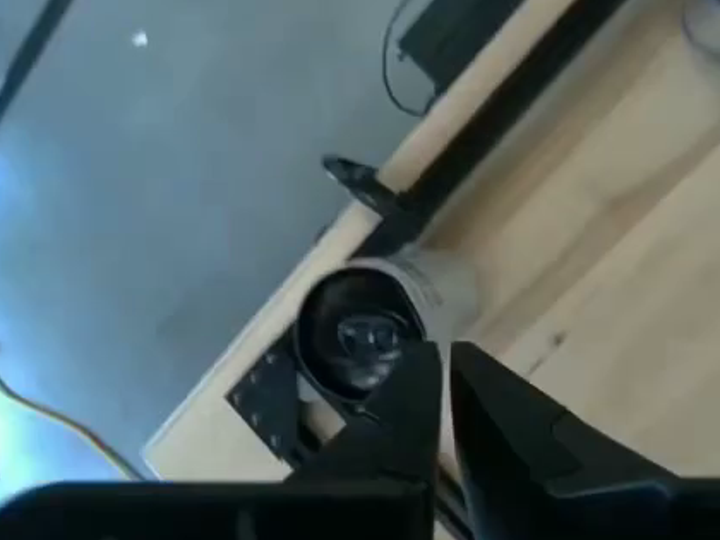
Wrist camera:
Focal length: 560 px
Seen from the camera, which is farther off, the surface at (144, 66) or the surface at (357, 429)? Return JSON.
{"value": "surface at (144, 66)"}

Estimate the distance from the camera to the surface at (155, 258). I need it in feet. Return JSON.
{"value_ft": 5.1}

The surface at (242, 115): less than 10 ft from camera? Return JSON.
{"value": true}

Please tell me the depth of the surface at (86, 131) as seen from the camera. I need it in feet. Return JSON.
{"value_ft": 5.3}

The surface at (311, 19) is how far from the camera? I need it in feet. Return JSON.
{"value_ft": 4.4}

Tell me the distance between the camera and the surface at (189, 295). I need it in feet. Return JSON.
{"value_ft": 5.0}

